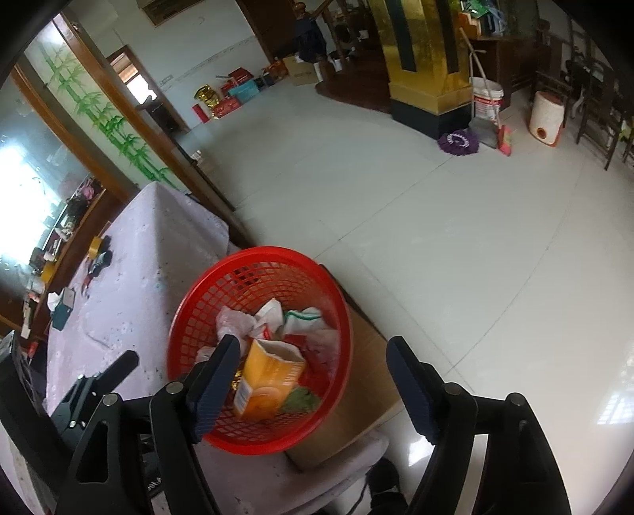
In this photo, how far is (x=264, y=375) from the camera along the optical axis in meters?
0.216

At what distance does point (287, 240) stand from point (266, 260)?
1.081 metres

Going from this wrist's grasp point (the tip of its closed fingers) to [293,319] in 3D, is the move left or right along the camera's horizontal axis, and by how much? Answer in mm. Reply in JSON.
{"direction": "left", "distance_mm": 25}

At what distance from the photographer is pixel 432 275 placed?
38.07 inches

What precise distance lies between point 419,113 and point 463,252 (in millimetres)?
1063

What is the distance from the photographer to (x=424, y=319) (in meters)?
0.899

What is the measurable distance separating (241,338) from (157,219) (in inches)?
16.08

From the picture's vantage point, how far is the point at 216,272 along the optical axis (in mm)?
266

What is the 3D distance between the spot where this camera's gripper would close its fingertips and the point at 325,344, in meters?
0.116

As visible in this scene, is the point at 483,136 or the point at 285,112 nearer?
the point at 483,136

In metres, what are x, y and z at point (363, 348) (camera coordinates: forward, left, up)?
(0.346, -0.077, -0.111)

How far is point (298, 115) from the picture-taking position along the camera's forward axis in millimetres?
2098

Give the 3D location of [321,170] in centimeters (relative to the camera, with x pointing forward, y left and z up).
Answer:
(152.0, -5.9, 68.7)

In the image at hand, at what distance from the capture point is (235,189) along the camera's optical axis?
1766mm

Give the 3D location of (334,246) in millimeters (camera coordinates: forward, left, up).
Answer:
(1202, -111, 137)

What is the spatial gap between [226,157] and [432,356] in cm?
238.9

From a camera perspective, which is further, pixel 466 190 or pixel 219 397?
pixel 466 190

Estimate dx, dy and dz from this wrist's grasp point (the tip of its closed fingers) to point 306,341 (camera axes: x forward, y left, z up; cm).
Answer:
(11.5, 0.7, -3.3)

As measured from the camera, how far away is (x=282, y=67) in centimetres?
298.2

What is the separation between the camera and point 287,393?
0.789 feet

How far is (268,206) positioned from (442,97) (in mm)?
1376

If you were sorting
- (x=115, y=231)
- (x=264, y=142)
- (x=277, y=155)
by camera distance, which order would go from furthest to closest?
(x=264, y=142), (x=277, y=155), (x=115, y=231)

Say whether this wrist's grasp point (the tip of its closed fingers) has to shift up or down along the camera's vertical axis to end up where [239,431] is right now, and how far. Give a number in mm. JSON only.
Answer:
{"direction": "down", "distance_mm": 121}

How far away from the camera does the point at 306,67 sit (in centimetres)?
228.1

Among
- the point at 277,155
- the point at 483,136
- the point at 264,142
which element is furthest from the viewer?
the point at 264,142

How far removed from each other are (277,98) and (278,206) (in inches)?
88.25

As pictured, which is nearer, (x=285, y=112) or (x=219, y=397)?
(x=219, y=397)
